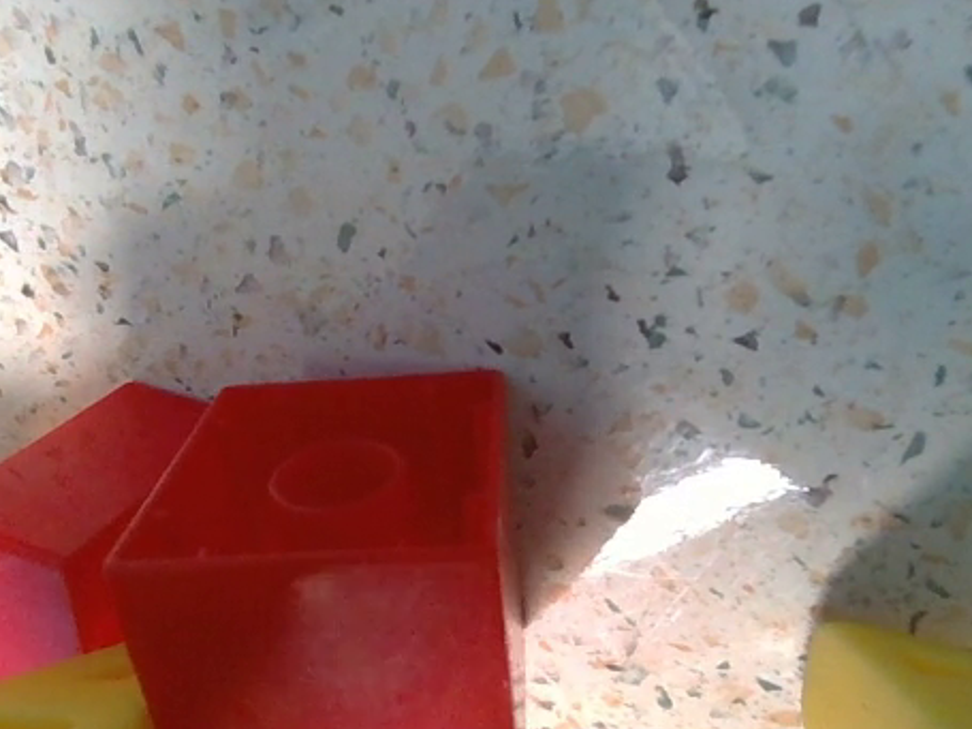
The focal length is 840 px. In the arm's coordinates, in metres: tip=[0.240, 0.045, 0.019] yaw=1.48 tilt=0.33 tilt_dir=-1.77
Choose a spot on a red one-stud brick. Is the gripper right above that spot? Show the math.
Red one-stud brick: pixel (336, 627)
Going straight down, the gripper lands at: (519, 665)
Offset right in the image ≈ -0.008 m
Offset up in the image ≈ 0.023 m
Image right, in the arm's axes = (cos(yaw), sin(yaw)) = (cos(1.48), sin(1.48)) = (0.091, 0.996)
Image up, in the arm's axes = (-sin(yaw), cos(yaw)) = (-0.996, 0.091)
Move = offset right * image right + offset up * image up = -0.008 * (0.091, 0.996) + 0.023 * (-0.996, 0.091) = (-0.024, -0.006) m
New position = tip + move = (0.240, 0.045) + (-0.024, -0.006) = (0.216, 0.039) m
Length of the move = sqrt((-0.024)^2 + (-0.006)^2) = 0.025 m
Lined up (within 0.02 m)? 0.025 >= 0.02, so no
